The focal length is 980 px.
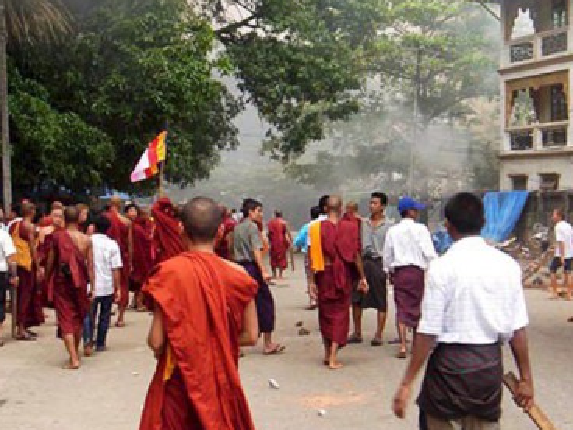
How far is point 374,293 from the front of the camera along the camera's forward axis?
445 inches

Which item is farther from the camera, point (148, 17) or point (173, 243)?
point (148, 17)

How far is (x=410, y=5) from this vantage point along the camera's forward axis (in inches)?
1477

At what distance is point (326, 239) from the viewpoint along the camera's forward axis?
33.6 ft

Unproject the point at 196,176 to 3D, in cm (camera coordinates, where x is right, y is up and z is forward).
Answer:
(-238, 102, 2635)

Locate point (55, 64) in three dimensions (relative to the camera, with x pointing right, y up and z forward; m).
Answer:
(-4.70, 3.06, 20.18)

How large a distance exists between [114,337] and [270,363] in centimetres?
306

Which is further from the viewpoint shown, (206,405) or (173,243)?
(173,243)

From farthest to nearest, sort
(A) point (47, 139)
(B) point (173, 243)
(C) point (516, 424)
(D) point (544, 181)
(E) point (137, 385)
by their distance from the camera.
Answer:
(D) point (544, 181) > (A) point (47, 139) > (B) point (173, 243) > (E) point (137, 385) > (C) point (516, 424)

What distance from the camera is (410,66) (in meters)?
38.6

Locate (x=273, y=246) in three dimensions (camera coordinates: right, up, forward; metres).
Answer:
(-0.28, -0.70, 21.49)

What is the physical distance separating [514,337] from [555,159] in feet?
82.5

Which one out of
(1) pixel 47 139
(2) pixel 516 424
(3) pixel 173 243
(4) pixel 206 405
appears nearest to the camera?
(4) pixel 206 405

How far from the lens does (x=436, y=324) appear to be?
13.9ft

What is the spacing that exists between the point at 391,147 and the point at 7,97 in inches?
1114

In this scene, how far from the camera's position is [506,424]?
22.7 feet

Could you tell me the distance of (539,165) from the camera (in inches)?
1142

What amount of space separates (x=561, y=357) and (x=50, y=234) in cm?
583

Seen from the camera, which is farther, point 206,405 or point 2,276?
point 2,276

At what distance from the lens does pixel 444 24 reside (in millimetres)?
38925

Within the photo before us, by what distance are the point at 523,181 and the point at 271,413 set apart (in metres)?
24.1

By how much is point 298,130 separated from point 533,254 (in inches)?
267

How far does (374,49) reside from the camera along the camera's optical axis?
3695 centimetres
